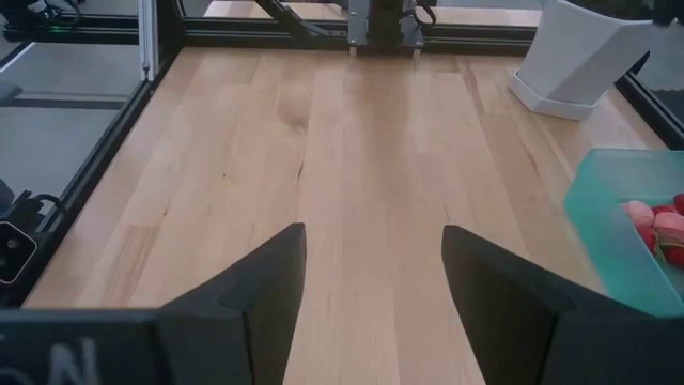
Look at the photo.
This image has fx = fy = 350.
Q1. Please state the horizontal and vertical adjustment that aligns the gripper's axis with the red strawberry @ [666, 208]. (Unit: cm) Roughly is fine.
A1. 34 centimeters to the right / 9 centimeters down

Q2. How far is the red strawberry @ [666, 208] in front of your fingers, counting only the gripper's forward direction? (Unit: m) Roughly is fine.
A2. about 0.25 meters

